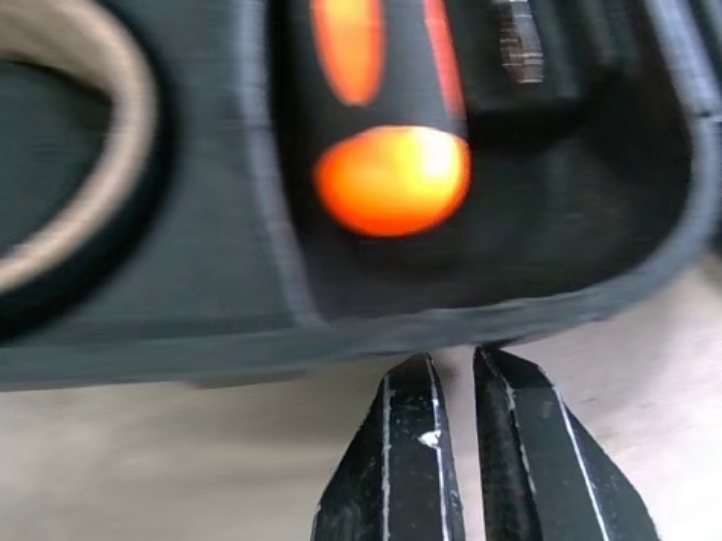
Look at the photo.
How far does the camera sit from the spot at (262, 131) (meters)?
0.092m.
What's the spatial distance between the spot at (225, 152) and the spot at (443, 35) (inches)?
1.6in.
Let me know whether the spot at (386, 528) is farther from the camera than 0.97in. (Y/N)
Y.
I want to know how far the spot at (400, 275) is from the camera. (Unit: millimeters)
102mm.
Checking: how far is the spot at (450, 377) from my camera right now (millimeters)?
97mm.
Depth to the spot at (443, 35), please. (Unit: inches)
3.9in.
